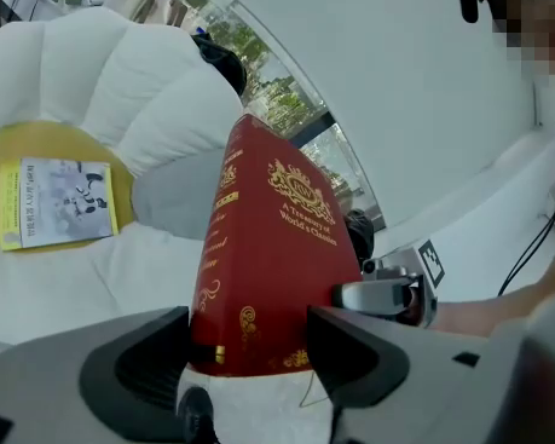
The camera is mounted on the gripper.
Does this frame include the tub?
no
